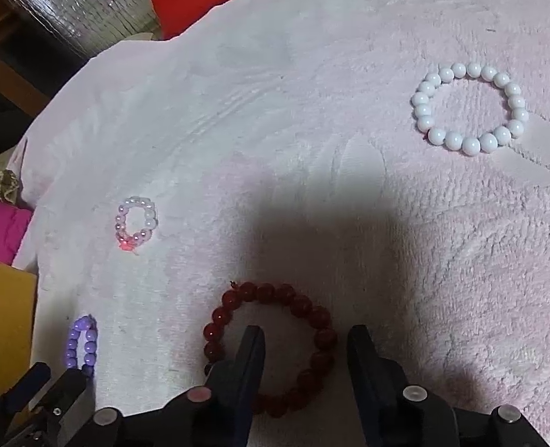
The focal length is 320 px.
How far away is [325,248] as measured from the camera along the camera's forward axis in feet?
0.46

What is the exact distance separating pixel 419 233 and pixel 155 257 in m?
0.16

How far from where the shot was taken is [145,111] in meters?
0.34

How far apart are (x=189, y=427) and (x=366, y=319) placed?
0.264 ft

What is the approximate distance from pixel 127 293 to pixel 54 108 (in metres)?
0.62

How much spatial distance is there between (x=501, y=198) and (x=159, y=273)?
7.55 inches

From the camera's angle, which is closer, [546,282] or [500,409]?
[500,409]

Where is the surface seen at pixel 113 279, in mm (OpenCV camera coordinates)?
(-124, 40, 218)

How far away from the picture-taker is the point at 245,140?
0.20m

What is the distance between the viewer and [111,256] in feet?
0.76

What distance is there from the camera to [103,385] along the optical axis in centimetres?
17.9

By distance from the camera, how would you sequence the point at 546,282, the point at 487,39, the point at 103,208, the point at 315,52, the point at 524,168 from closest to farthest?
the point at 546,282, the point at 524,168, the point at 487,39, the point at 315,52, the point at 103,208

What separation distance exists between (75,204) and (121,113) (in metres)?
0.15

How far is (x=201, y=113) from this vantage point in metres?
0.25

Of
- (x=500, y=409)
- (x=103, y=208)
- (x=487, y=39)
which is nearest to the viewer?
(x=500, y=409)

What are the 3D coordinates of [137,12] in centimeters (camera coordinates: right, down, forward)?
(-43.4, -65.6, 75.7)

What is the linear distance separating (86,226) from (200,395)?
0.921 ft

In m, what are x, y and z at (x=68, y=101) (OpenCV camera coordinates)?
(-0.437, -0.264, 0.529)

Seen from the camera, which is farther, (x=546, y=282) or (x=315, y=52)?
(x=315, y=52)

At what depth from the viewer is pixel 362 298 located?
12.2 cm

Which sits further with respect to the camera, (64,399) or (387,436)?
(64,399)

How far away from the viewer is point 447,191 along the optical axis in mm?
126

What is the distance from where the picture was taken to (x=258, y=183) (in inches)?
6.97
